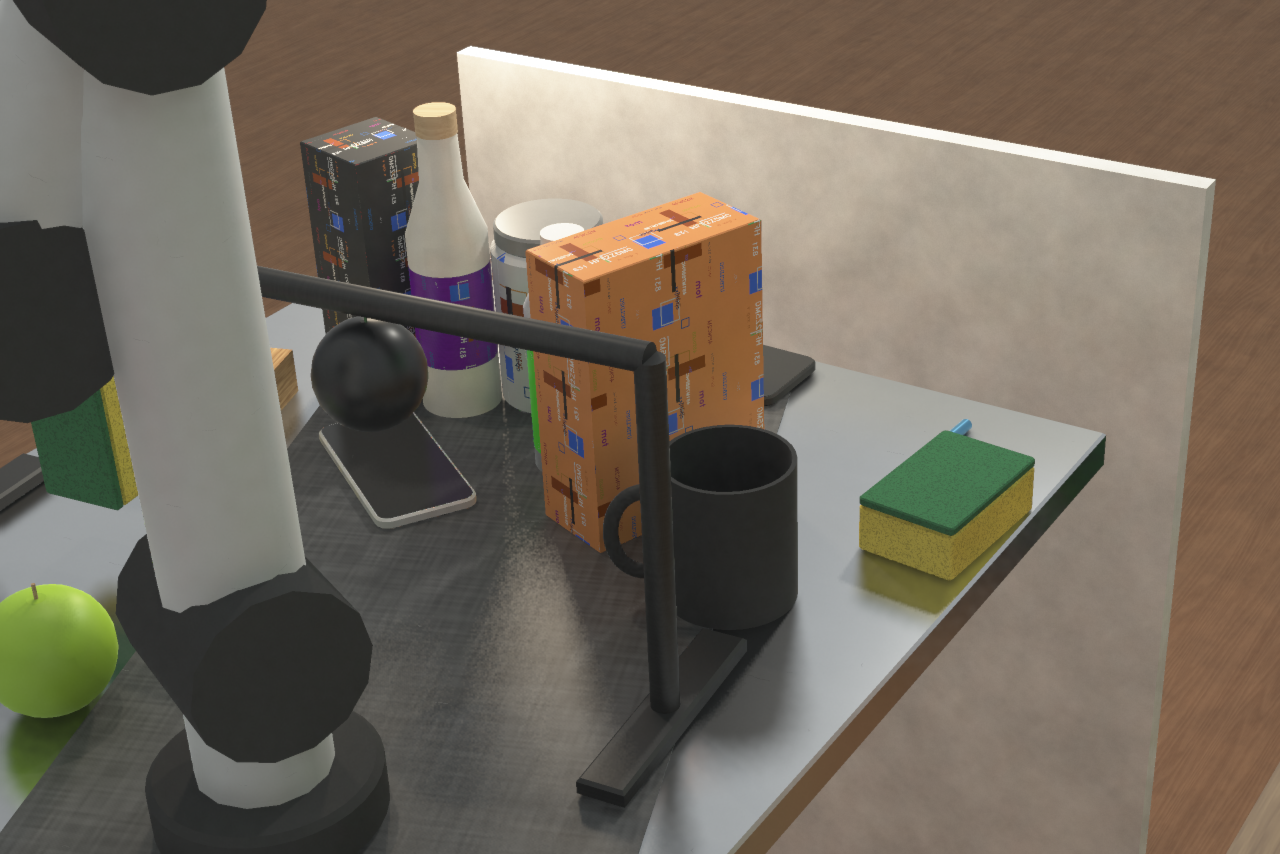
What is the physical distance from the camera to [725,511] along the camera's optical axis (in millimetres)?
1194

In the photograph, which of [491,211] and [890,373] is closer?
[890,373]

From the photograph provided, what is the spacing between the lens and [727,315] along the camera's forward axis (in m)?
1.307

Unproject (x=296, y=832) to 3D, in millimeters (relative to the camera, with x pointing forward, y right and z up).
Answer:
(1035, -178, -210)

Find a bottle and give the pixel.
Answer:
(450, 269)

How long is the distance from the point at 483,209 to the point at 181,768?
887mm

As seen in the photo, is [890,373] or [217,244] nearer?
[217,244]

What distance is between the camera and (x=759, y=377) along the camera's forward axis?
134.7 centimetres

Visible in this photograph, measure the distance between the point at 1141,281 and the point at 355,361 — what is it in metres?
0.685

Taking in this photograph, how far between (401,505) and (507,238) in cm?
20.7

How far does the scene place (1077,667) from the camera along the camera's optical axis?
1.717 metres

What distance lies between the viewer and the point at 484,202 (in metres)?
1.869

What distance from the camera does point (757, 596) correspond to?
48.30 inches

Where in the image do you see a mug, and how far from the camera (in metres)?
(726,530), 1.200 metres

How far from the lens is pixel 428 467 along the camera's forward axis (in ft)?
4.629

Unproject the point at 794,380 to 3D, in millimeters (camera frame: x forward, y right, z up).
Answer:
(1504, 116, 35)

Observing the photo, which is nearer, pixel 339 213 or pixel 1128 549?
pixel 339 213

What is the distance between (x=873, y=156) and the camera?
160.9cm

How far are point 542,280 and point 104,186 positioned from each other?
0.418 m
